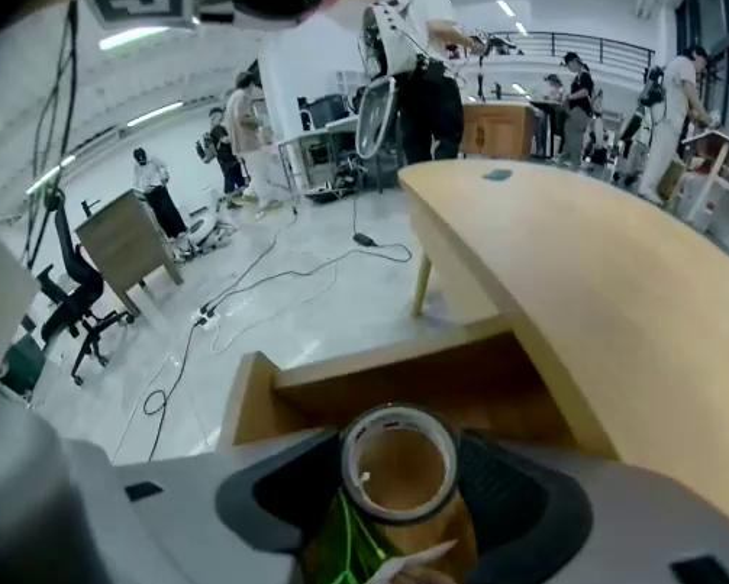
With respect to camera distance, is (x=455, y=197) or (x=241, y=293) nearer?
(x=455, y=197)

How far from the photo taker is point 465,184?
0.852ft

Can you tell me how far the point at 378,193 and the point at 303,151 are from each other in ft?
4.95

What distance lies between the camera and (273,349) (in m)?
0.72

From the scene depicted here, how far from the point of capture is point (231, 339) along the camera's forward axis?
79.9 centimetres

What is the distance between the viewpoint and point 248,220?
91.10 inches

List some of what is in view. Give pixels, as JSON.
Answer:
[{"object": "open wooden drawer", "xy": [367, 381]}]

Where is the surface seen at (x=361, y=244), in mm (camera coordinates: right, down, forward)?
(-19, -267, 1225)

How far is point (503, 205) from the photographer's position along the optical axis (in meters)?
0.18

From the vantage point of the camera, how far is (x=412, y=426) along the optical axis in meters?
0.09

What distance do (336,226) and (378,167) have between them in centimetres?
92.8

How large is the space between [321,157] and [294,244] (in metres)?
2.35

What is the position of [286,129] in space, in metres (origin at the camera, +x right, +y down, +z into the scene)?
(-1.201, -2.396, 2.893)

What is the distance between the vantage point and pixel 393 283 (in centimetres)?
89.2

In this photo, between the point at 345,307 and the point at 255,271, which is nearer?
the point at 345,307

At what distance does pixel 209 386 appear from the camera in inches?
24.94

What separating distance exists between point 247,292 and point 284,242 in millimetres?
552

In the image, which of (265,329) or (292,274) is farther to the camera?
(292,274)
